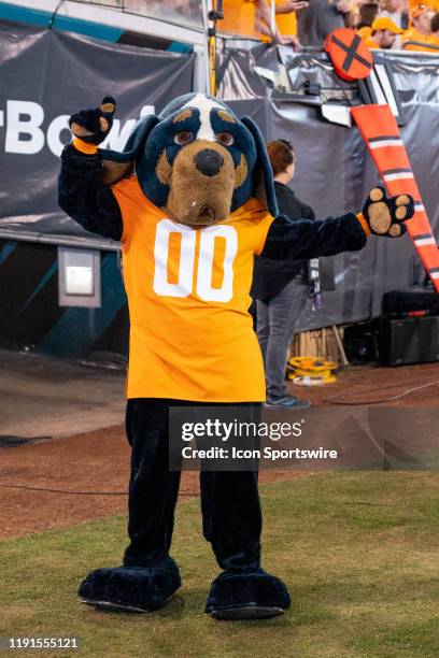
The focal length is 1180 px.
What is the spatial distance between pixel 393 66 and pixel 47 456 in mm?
5607

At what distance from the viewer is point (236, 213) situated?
4.52 m

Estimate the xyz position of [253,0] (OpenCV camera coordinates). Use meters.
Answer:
(0.30, -2.88, 10.34)

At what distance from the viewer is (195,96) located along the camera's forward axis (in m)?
4.54

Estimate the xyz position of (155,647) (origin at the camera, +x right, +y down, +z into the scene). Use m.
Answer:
(-0.22, 1.11, 4.11)

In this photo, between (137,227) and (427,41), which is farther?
(427,41)

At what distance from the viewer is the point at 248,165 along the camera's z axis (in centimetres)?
446

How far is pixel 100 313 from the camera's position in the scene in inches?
420

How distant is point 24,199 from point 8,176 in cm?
24

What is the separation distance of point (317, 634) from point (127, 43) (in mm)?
6741

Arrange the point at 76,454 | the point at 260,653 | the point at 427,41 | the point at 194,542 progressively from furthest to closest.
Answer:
the point at 427,41
the point at 76,454
the point at 194,542
the point at 260,653

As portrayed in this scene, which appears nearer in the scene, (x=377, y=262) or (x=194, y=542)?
(x=194, y=542)

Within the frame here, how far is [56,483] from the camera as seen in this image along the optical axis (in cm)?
675

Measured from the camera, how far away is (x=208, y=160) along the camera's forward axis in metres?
4.24

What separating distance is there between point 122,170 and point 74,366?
6.39 metres

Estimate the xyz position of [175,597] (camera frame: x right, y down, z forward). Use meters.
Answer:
(-0.17, 1.05, 4.61)

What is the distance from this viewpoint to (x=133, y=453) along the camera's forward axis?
443 centimetres

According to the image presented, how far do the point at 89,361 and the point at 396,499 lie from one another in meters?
5.11

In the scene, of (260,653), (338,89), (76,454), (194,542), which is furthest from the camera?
(338,89)

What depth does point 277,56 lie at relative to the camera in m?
10.1

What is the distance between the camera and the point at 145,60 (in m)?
9.87

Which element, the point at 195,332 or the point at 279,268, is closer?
the point at 195,332

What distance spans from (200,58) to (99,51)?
0.84 m
